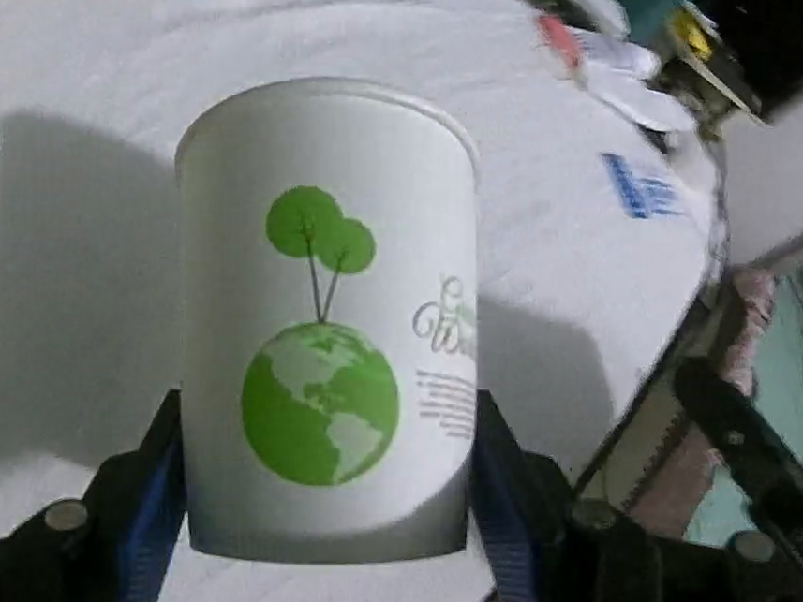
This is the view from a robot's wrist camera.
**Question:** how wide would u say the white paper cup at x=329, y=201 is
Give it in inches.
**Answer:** roughly 2.0 in

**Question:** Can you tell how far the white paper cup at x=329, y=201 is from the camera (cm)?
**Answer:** I'd say 9.3 cm.

